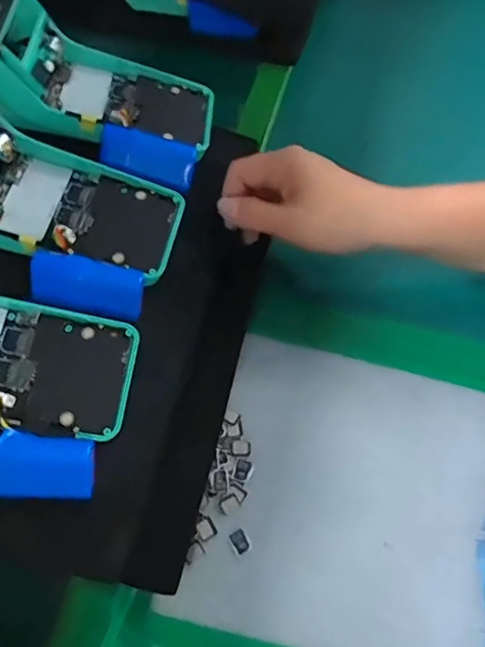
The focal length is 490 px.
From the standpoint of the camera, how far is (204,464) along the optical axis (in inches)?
13.66

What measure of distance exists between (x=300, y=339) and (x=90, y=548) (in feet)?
0.672

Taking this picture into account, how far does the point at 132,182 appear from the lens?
0.349 meters

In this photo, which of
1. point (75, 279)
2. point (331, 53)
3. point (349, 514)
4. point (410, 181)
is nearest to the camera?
point (75, 279)

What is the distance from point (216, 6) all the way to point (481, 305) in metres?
0.359

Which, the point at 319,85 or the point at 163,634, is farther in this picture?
the point at 319,85

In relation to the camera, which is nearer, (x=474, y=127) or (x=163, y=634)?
(x=163, y=634)

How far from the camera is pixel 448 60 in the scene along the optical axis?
754mm

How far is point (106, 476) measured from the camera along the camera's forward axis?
0.321m

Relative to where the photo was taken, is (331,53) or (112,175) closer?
(112,175)

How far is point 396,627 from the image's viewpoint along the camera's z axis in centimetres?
30.5

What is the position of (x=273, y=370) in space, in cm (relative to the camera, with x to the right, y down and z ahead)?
(2.4, 3.6, 37.7)

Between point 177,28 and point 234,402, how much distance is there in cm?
38.2

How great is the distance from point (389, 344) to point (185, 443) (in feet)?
0.573

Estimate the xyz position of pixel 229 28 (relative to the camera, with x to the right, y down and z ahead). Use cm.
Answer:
(-1.3, -28.2, 47.3)

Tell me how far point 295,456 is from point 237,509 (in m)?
0.054

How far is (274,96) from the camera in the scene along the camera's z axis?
1.703 feet

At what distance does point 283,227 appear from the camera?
335 mm

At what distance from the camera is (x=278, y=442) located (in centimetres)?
35.7

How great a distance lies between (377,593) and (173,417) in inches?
6.86

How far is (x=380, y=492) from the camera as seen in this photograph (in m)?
0.339

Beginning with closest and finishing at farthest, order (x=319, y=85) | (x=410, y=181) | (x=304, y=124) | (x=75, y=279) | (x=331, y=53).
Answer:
(x=75, y=279)
(x=331, y=53)
(x=319, y=85)
(x=304, y=124)
(x=410, y=181)

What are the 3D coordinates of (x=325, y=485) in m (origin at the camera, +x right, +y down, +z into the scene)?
(0.058, 0.112, 0.344)
